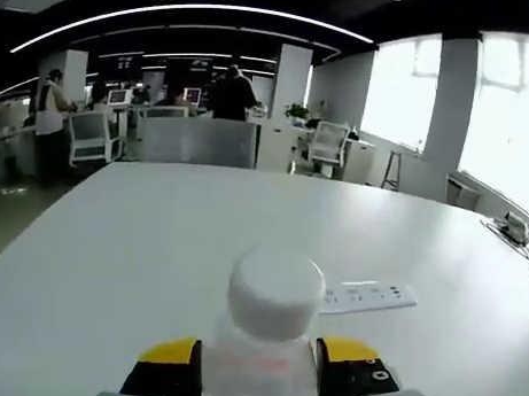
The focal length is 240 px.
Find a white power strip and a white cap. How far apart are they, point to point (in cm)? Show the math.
White power strip: at (368, 296), depth ≈ 33.1 cm
White cap: at (277, 287), depth ≈ 7.2 cm
Offset across the image ≈ 17.6 cm
Depth offset = 33.1 - 7.2 = 25.9 cm
Distance = sqrt(offset across the image^2 + depth offset^2) = sqrt(17.6^2 + 25.9^2) = 31.3 cm
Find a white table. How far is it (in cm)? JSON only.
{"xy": [161, 248], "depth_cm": 36.3}
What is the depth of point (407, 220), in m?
0.631
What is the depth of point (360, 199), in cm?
72.0
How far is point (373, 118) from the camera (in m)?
3.430
